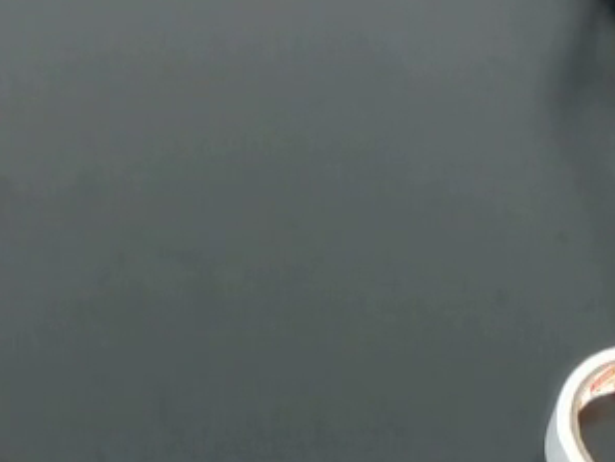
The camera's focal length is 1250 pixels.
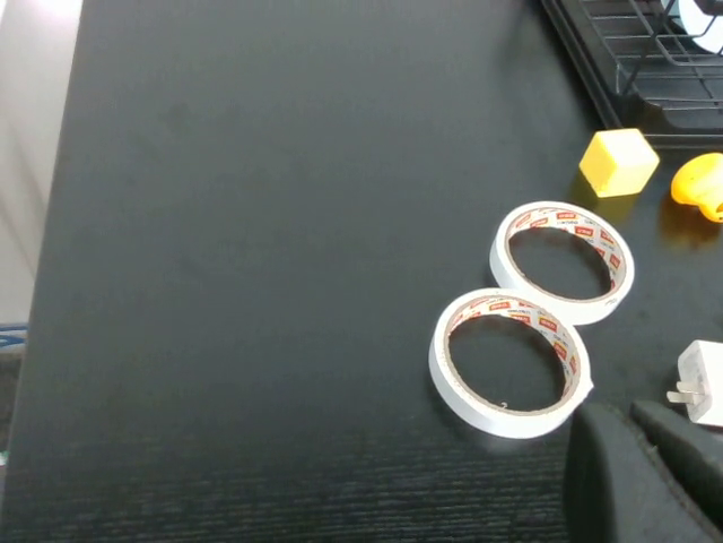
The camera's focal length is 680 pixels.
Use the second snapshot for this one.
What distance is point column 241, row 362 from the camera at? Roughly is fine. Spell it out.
forty centimetres
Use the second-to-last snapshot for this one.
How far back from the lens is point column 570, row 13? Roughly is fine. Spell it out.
seventy-one centimetres
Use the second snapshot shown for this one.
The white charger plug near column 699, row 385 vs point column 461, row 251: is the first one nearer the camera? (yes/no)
yes
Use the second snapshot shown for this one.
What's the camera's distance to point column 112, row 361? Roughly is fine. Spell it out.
thirty-nine centimetres
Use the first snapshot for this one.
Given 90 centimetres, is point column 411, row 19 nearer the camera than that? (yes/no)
yes
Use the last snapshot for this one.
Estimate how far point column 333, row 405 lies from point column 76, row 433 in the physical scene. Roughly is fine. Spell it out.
fourteen centimetres
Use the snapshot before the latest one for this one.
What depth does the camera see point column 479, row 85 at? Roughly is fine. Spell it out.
sixty-five centimetres
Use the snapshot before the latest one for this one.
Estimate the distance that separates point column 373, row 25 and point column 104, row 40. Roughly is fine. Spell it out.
fourteen centimetres
